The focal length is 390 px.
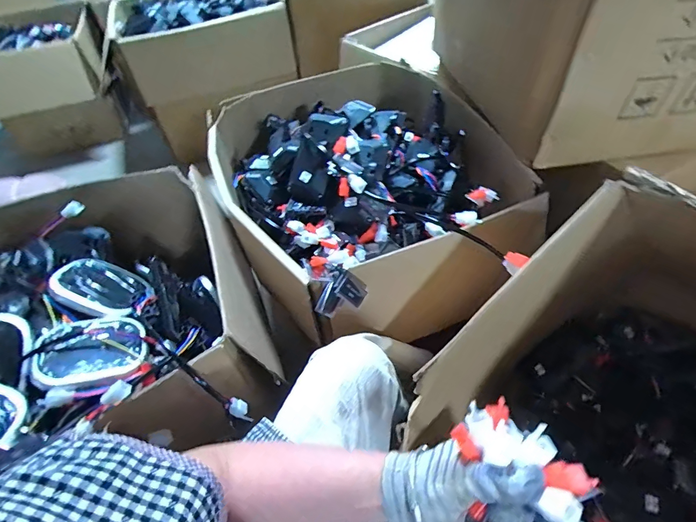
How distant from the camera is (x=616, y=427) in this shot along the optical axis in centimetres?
72.5

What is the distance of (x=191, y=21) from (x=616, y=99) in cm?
124.3

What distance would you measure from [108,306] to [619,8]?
2.839 ft

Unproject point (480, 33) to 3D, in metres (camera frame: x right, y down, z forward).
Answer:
(0.277, -0.475, 0.821)

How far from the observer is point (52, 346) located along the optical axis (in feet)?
1.827

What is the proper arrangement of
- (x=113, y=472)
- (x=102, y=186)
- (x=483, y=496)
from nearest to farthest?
(x=113, y=472), (x=483, y=496), (x=102, y=186)

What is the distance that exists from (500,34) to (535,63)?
17.8cm

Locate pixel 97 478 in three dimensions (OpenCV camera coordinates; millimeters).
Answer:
(-146, 126, 229)

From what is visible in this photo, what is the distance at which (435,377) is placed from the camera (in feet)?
1.932

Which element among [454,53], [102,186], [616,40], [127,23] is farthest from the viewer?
[127,23]

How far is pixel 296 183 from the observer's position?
2.498 feet

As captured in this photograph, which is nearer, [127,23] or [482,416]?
[482,416]

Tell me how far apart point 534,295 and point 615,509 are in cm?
40.2

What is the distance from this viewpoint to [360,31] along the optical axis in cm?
126.9

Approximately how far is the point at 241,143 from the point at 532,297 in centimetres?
75.7

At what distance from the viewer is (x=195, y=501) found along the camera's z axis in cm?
24.7

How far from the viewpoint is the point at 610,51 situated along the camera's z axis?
565mm

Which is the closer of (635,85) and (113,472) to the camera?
(113,472)

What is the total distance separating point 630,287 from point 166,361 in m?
0.876

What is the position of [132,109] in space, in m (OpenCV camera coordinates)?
(-0.926, -0.651, 1.700)

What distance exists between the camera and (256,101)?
973mm

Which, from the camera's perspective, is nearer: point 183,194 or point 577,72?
point 577,72

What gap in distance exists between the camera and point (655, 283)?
78.3 centimetres
